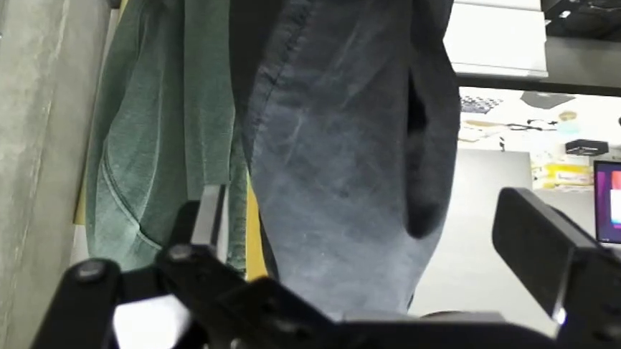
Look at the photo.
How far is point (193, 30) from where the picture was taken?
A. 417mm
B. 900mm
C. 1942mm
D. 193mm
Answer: A
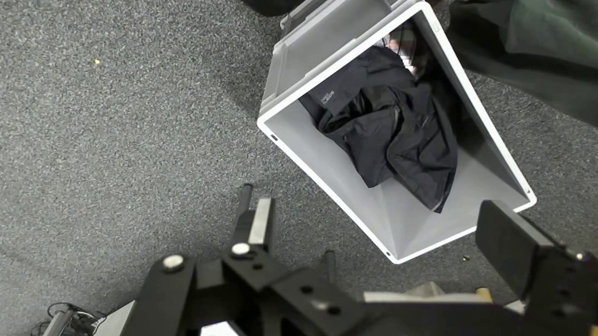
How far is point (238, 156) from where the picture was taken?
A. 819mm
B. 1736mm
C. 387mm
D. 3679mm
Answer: B
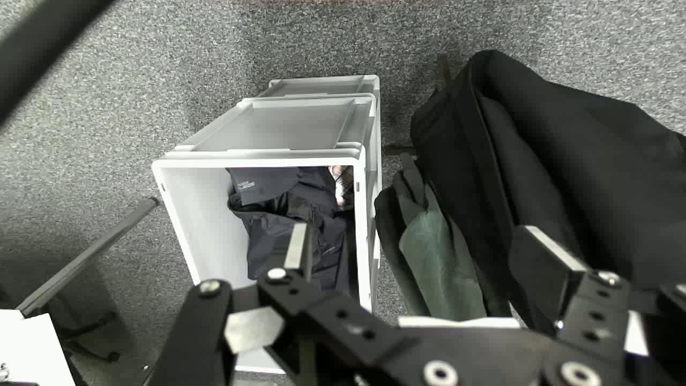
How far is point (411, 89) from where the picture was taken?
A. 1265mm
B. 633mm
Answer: A
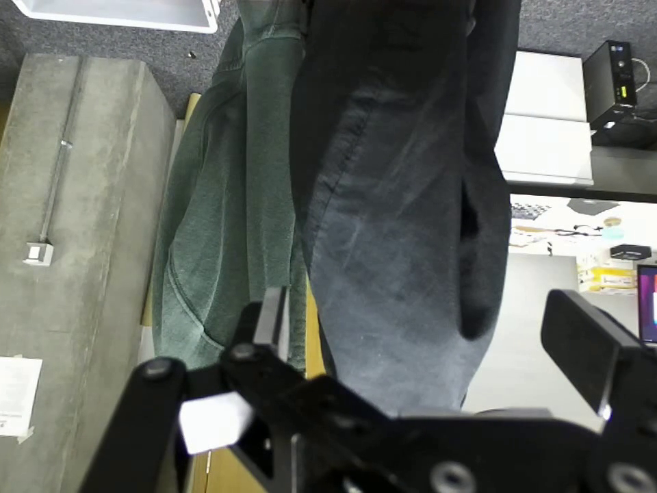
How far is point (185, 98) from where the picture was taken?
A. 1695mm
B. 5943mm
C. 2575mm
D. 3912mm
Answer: C
